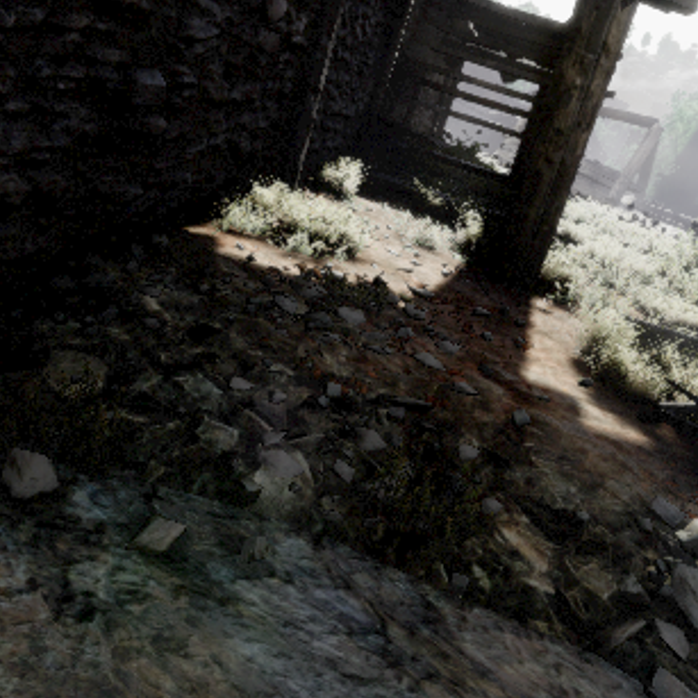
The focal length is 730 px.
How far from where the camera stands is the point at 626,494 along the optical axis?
312 cm

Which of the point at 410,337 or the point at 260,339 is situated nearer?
the point at 260,339

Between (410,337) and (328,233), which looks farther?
(328,233)

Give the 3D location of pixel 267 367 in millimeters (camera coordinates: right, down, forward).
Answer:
(-356, 73, 3158)

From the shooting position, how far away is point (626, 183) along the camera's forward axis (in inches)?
1000

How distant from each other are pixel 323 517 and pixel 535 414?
1.38 m

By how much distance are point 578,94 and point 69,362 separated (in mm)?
4331

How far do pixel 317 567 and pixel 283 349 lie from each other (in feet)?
3.97

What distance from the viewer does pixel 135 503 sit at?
2347 millimetres

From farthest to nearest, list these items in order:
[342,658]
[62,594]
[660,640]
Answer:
1. [660,640]
2. [342,658]
3. [62,594]

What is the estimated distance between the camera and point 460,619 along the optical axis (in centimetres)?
235

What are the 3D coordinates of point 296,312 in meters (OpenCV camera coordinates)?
(-0.27, -0.19, 3.71)

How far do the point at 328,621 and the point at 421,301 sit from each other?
9.14 ft

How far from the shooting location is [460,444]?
3.06 m

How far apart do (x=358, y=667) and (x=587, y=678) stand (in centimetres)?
80

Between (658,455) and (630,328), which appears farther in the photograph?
(630,328)

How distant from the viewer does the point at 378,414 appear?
311 cm

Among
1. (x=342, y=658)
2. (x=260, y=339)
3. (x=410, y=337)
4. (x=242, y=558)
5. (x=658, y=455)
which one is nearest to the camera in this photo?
(x=342, y=658)

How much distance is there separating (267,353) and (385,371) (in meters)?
0.56

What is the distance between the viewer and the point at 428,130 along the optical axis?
14983mm

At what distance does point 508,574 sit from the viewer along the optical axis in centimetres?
257

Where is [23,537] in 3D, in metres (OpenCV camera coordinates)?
(-0.90, 0.52, 2.03)

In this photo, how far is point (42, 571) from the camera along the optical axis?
1.92 metres
